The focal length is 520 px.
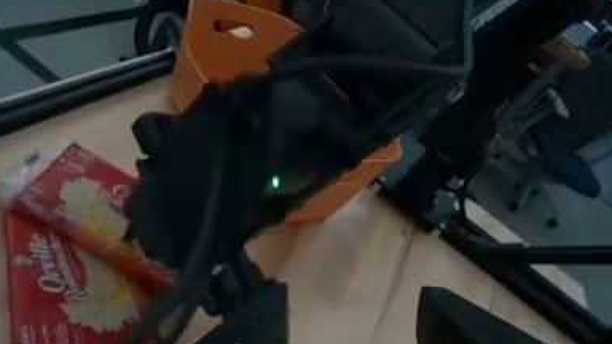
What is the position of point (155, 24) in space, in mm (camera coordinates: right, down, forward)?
(-695, -675, 2462)

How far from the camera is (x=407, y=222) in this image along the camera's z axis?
0.729 meters

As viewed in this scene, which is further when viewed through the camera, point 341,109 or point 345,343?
point 345,343

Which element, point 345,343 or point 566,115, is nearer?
point 345,343

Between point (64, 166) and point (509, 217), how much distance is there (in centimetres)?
319.1

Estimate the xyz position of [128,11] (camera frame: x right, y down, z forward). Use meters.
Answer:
(-0.862, -0.772, 2.594)

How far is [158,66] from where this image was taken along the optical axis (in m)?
0.663

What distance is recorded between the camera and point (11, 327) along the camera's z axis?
323 mm

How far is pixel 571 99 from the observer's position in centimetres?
324.7

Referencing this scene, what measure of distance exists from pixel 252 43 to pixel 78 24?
74.41 inches

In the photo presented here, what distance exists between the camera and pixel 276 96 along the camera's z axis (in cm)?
25.0

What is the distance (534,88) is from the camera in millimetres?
2667

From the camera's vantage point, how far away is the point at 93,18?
7.805ft

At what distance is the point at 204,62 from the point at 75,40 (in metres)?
1.765

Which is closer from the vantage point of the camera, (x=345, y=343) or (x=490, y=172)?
(x=345, y=343)

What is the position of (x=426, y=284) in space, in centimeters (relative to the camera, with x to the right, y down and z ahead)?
(15.2, 14.2, 64.0)

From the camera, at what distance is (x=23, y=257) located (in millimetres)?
361

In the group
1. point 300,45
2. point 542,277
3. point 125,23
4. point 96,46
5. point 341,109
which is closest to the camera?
point 341,109

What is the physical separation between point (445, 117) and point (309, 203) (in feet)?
0.765

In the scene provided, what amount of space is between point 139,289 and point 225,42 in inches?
14.70

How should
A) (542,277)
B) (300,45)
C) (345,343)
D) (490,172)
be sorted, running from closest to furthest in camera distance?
1. (300,45)
2. (345,343)
3. (542,277)
4. (490,172)

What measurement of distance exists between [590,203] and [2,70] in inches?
170.98

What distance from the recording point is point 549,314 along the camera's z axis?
73.6 cm
